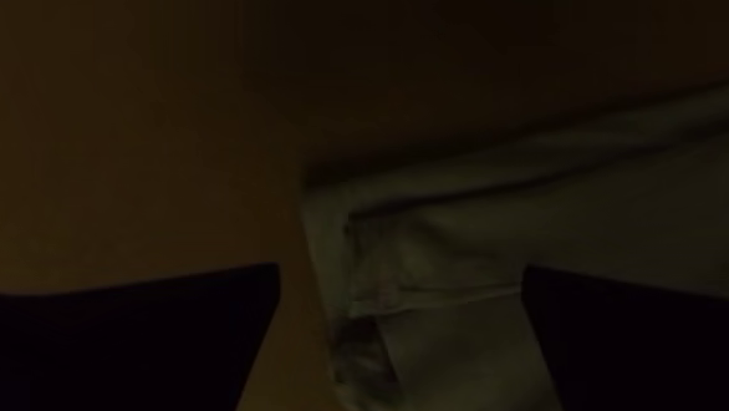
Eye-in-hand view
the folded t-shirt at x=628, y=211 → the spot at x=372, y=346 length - 15.1cm.
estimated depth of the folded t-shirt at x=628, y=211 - 20.1cm.
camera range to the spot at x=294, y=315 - 19.1cm.
